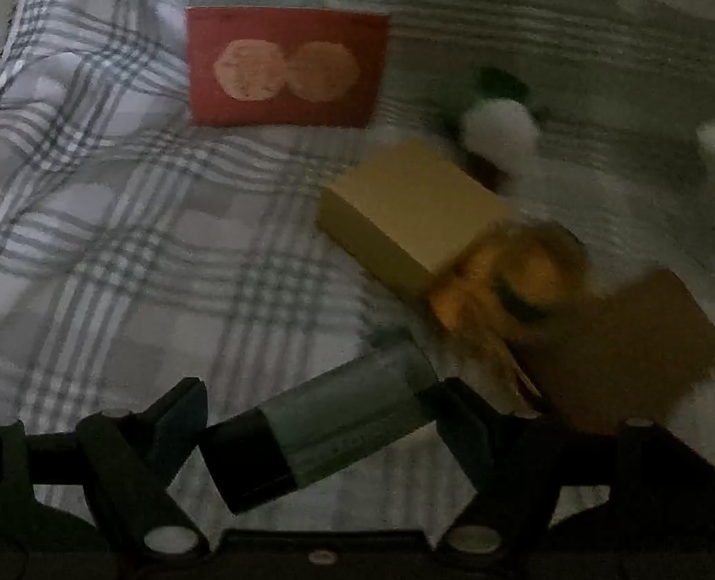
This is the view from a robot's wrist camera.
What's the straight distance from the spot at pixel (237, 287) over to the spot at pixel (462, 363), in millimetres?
About 129 mm.

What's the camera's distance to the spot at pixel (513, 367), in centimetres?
About 24.0 cm.

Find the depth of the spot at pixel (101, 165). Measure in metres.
About 0.302 m.

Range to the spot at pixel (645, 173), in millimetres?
About 393 mm.

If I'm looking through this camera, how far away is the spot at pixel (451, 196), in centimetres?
About 30.1 cm.

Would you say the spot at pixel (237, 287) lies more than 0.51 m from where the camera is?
No.

